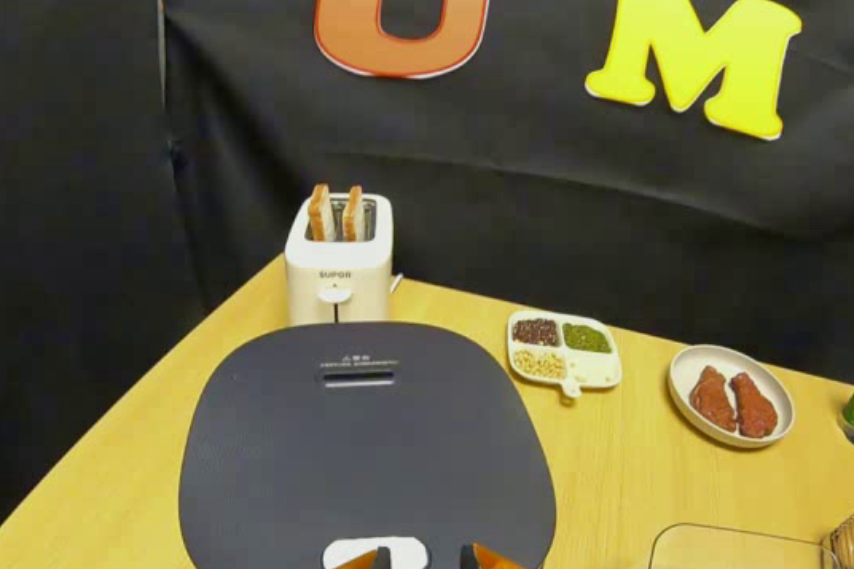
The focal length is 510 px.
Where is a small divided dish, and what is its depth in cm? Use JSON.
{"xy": [561, 365], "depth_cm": 62.5}
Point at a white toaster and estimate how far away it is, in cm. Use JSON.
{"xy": [335, 270], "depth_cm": 50.0}
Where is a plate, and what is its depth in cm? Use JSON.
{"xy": [703, 353], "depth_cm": 66.5}
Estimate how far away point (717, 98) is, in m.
0.62
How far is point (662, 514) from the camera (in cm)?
45.3
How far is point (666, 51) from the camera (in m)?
0.60
